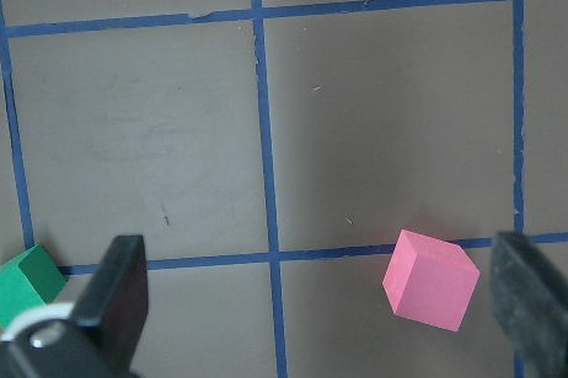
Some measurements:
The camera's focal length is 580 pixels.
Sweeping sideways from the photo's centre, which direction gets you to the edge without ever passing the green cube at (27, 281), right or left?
Right.
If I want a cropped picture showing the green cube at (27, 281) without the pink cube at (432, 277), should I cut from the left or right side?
Right.
